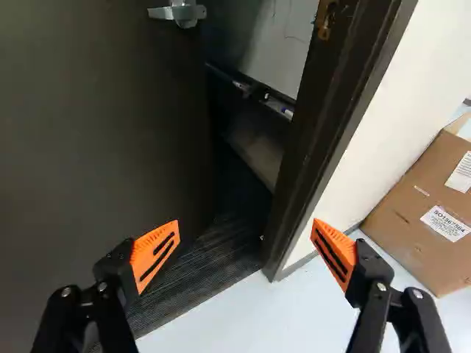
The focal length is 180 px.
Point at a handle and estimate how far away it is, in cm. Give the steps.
Pixel: (179, 12)
Edges: (148, 14), (206, 14)
Size in the image = 206 - 148 = 58 px
True size ~ 13.9 cm
Depth = focal length * true size / size in the image = 180 * 13.9 / 58 = 43.1 cm
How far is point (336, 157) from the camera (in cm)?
38.7
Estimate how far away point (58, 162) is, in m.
0.389
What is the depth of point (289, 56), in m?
0.745
